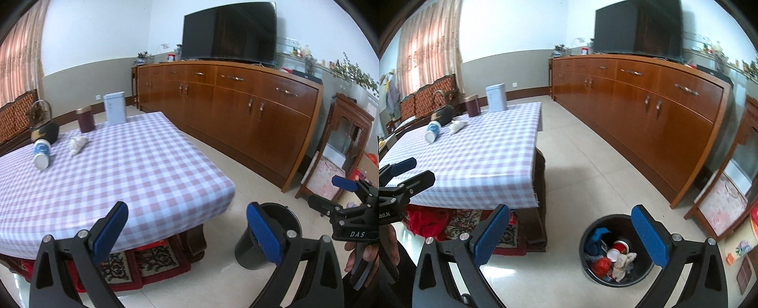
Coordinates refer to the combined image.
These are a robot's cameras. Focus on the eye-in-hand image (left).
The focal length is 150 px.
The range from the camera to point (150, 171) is 295 millimetres.
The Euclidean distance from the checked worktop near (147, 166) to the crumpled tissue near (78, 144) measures 242 millimetres.
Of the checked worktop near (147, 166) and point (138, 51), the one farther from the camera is point (138, 51).
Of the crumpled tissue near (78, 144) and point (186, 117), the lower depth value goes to the crumpled tissue near (78, 144).
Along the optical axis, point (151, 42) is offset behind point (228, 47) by 1044 millimetres.
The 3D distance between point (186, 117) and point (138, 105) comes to 1245 millimetres.
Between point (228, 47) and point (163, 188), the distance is 1404 millimetres.
